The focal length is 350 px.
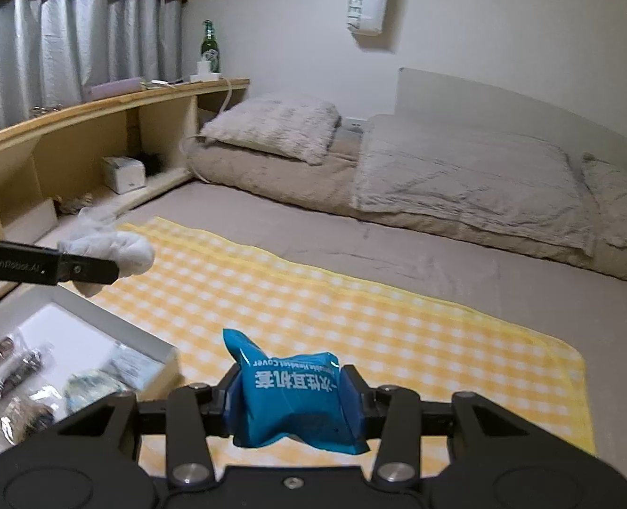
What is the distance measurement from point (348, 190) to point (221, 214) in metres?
0.34

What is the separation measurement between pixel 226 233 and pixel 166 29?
99.7 cm

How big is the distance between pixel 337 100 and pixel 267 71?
294 millimetres

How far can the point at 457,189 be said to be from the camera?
84.6cm

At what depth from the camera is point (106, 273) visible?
23.2 centimetres

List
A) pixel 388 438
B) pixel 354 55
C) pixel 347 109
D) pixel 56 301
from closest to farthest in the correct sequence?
pixel 388 438 < pixel 56 301 < pixel 354 55 < pixel 347 109

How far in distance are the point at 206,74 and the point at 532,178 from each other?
3.582 feet

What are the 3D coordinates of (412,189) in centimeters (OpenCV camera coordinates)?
(25.4, -17.0, 86.4)

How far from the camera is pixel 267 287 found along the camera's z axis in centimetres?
62.8

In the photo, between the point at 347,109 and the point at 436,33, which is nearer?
the point at 436,33

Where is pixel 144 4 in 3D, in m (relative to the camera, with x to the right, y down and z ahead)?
(-0.595, -0.939, 0.934)

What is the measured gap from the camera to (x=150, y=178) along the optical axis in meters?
0.99

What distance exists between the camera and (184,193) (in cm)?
97.1

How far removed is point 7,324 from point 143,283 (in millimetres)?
273

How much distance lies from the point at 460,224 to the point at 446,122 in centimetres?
41.6

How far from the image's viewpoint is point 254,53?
1.18 m

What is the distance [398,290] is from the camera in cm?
63.5

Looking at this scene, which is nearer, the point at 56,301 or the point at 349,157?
the point at 56,301

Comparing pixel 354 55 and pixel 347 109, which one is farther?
pixel 347 109

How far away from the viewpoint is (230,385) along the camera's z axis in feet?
0.34

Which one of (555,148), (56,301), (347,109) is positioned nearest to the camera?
(56,301)

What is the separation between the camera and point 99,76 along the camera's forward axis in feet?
2.94

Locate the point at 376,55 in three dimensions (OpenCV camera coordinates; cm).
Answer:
(22.2, -69.2, 106.2)
